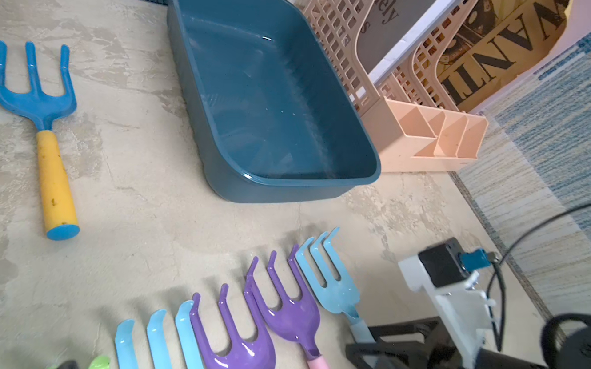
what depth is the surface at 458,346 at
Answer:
About 26.6 centimetres from the camera.
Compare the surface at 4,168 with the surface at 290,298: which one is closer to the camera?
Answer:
The surface at 4,168 is closer.
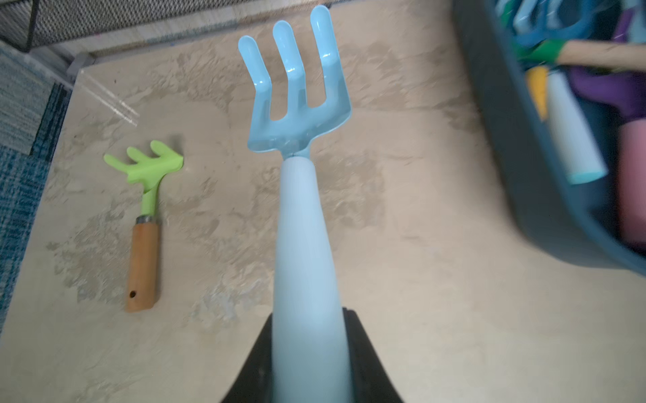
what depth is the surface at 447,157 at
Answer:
About 23.0 centimetres from the camera.
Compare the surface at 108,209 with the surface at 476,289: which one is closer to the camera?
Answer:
The surface at 476,289 is closer.
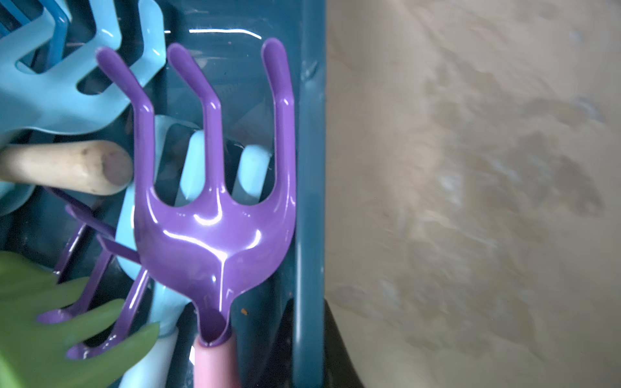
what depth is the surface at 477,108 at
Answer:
About 15.3 centimetres from the camera.
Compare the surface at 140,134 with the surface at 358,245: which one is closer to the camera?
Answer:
The surface at 140,134 is closer.
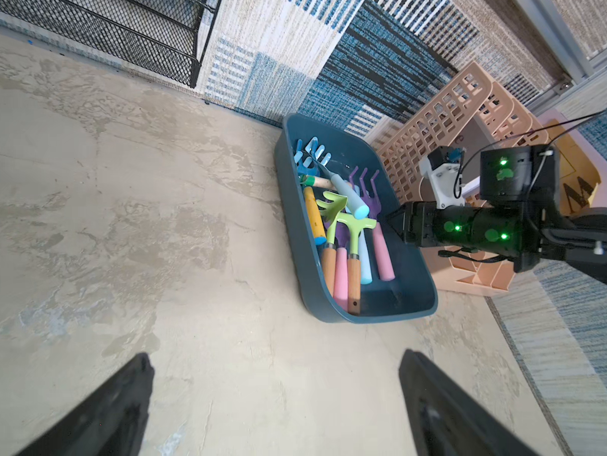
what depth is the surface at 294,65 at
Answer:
About 46.7 centimetres from the camera.
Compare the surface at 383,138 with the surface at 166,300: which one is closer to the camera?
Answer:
The surface at 166,300 is closer.
